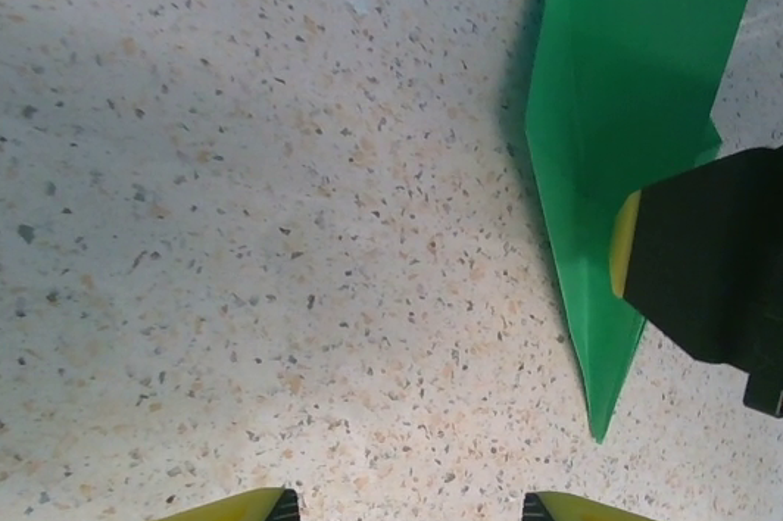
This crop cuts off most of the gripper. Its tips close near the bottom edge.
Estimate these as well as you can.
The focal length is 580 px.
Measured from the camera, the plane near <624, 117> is 0.220 m away.
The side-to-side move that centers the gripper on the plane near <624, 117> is 0.081 m to the right.
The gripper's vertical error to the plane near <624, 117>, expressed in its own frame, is 0.038 m up.
